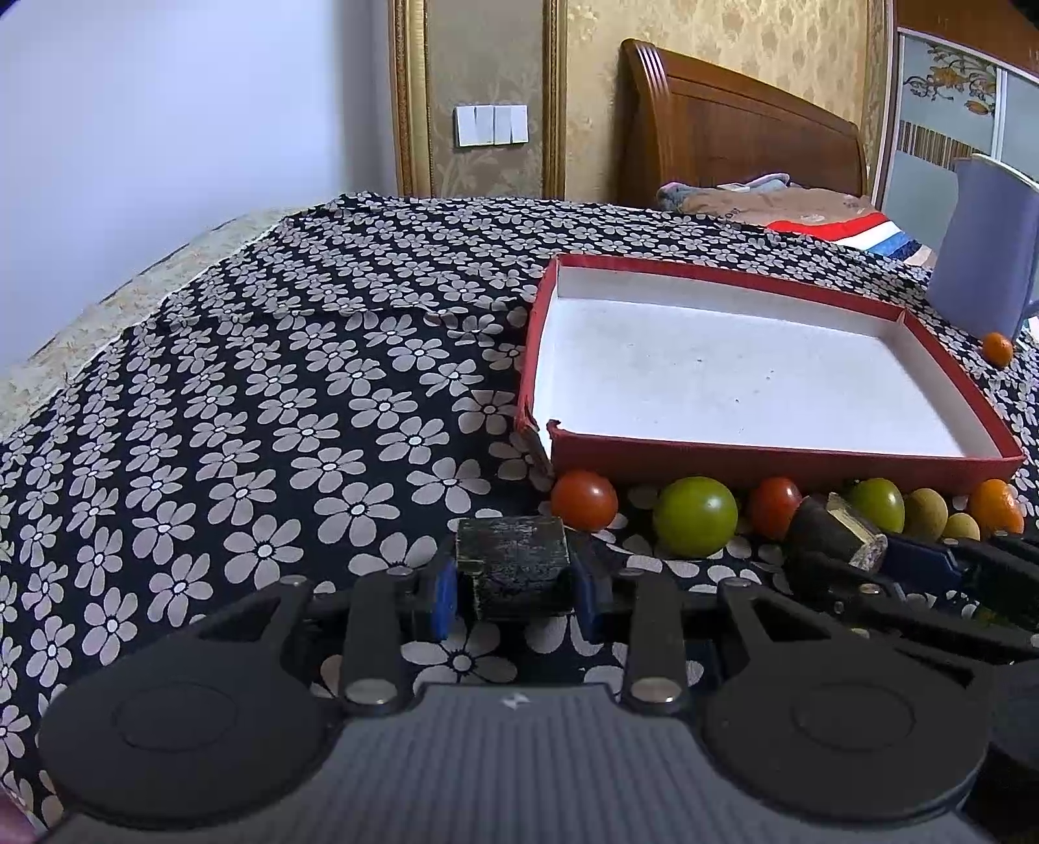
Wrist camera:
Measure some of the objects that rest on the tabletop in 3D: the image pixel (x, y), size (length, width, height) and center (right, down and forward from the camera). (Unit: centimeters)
green tomato: [697, 517], [3.4, 2.1, 2.3], [6.9, 4.0, 17.9] cm
red tomato: [772, 506], [2.2, 1.9, 1.7], [11.0, 3.6, 18.8] cm

